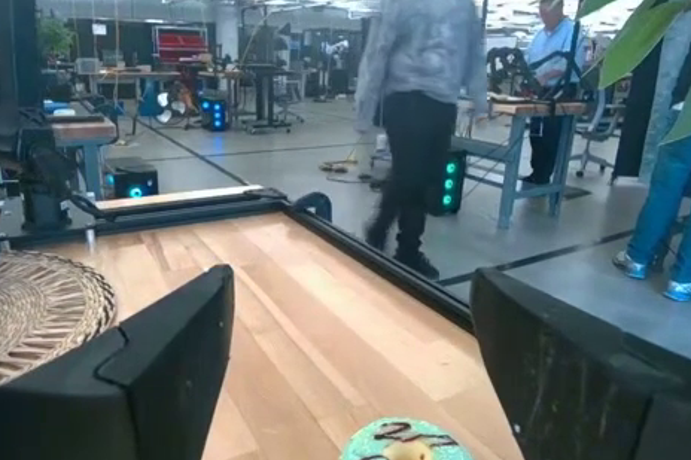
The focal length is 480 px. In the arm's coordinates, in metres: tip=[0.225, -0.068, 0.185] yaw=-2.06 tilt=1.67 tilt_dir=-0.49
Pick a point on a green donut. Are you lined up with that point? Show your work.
Green donut: pixel (356, 457)
Spot straight below the gripper: below the picture
Error right in the picture ≈ 0.021 m
Error up in the picture ≈ 0.142 m
Picture right, in the arm's axes = (cos(yaw), sin(yaw)) = (cos(-2.06), sin(-2.06)) = (-0.470, -0.883)
Picture up, in the arm's axes = (-sin(yaw), cos(yaw)) = (0.883, -0.470)
Move = error right × picture right + error up × picture up = 0.021 × (-0.470, -0.883) + 0.142 × (0.883, -0.470) = (0.116, -0.085) m
New position = tip + move = (0.225, -0.068) + (0.116, -0.085) = (0.341, -0.153) m
Distance to move = √(0.116² + (-0.085)²) = 0.144 m
Lined up (within 0.02 m)? 0.144 ≥ 0.02, so no
